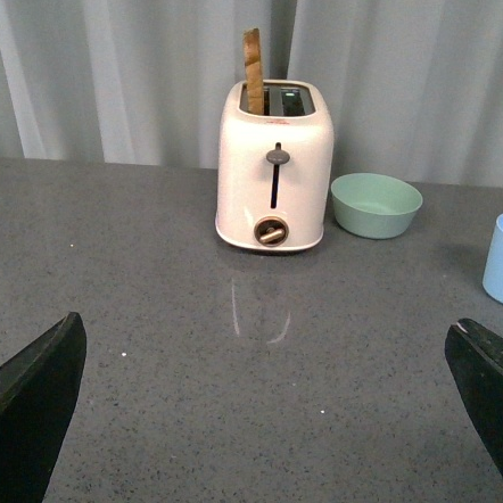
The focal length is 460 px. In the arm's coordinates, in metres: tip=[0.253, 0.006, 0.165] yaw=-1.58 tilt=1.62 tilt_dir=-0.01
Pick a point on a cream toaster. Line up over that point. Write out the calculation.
Cream toaster: pixel (275, 155)
Spot straight below the gripper: below the image
Gap right in the image ≈ 0.050 m
Gap up in the image ≈ 0.373 m
Image right, in the arm's axes = (cos(yaw), sin(yaw)) = (cos(-1.58), sin(-1.58)) = (-0.009, -1.000)
Image up, in the arm's axes = (-sin(yaw), cos(yaw)) = (1.000, -0.009)
Move = gap right × image right + gap up × image up = 0.050 × (-0.009, -1.000) + 0.373 × (1.000, -0.009) = (0.373, -0.053) m
New position = tip + move = (0.253, 0.006) + (0.373, -0.053) = (0.626, -0.047) m
Length of the move = √(0.373² + (-0.053)²) = 0.377 m
Lined up already (within 0.02 m)? 0.377 ≥ 0.02, so no
